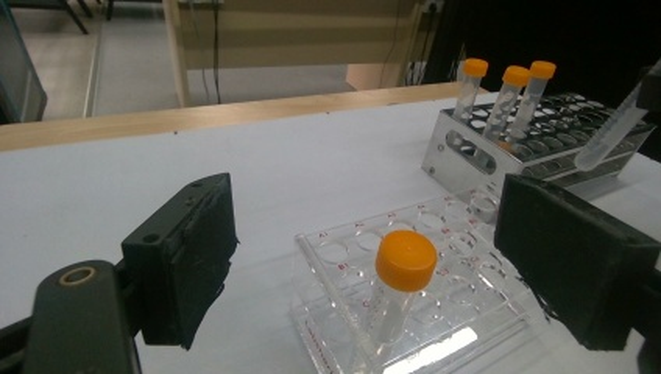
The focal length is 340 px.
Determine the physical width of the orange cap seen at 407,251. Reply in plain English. The real width of the orange cap seen at 407,251 is roughly 19 millimetres.
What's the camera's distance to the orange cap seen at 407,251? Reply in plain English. The scene depth at the orange cap seen at 407,251 is 120 millimetres.
